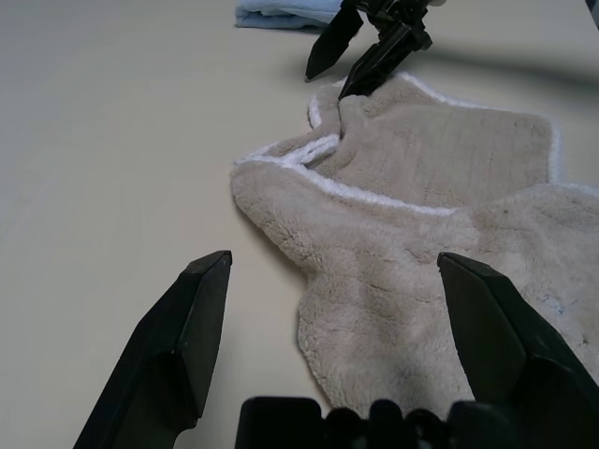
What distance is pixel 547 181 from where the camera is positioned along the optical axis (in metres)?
0.24

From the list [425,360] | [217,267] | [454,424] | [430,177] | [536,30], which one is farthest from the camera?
[536,30]

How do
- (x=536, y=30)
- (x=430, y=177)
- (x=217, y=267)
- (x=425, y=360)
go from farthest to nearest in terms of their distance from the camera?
(x=536, y=30)
(x=430, y=177)
(x=425, y=360)
(x=217, y=267)

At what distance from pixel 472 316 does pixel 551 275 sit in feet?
0.43

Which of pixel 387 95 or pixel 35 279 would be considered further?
pixel 387 95

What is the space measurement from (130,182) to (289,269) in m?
0.14

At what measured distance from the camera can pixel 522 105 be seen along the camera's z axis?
1.028 ft

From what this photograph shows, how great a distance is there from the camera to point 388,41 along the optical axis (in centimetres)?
30.7

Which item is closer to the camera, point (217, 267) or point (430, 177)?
point (217, 267)

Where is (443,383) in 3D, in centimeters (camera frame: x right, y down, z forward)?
(6.0, 6.5, 15.5)

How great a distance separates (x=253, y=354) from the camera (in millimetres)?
168

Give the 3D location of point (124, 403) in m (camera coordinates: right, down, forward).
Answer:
(-0.031, 0.031, 0.064)

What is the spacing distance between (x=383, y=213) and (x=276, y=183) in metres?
0.07

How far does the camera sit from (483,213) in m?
0.22

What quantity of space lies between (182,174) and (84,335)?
124 mm

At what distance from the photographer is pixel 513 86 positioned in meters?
0.34

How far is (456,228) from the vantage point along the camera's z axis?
215 mm

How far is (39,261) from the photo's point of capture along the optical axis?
0.701 ft

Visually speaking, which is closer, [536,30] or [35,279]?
[35,279]

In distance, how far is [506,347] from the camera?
79mm

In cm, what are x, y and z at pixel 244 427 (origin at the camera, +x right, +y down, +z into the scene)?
(-0.9, 3.2, 5.9)

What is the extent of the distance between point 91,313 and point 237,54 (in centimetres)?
31.9

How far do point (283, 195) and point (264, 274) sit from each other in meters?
0.05
